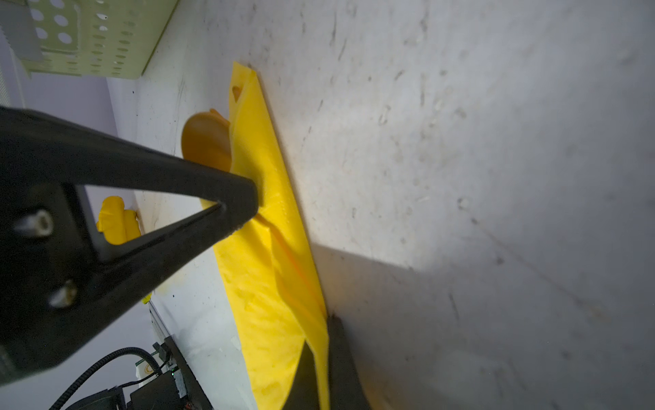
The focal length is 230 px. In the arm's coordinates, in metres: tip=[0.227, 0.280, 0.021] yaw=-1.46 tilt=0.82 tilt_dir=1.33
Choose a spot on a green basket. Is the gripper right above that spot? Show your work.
Green basket: pixel (99, 37)
Going straight down, the gripper lands at: (332, 320)
Error right in the picture ≈ -0.201 m
Error up in the picture ≈ 0.144 m
Picture right, in the arm's axes = (cos(yaw), sin(yaw)) = (cos(-1.46), sin(-1.46)) = (0.111, -0.994)
Picture up, in the arm's axes = (-sin(yaw), cos(yaw)) = (0.994, 0.111)
Move = error right × picture right + error up × picture up = -0.201 × (0.111, -0.994) + 0.144 × (0.994, 0.111) = (0.121, 0.216) m
New position = tip + move = (0.227, 0.280) + (0.121, 0.216) = (0.348, 0.496) m
Distance to move = √(0.121² + 0.216²) = 0.248 m
Lined up (within 0.02 m)? 0.248 ≥ 0.02, so no
